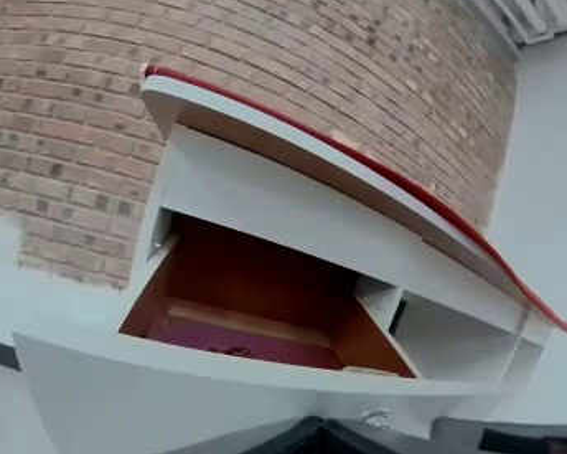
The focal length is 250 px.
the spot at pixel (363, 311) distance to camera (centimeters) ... 33
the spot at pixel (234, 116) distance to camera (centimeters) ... 19
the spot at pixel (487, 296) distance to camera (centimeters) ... 40
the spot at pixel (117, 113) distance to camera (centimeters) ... 71
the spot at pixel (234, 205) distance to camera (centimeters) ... 25
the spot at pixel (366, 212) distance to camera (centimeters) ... 29
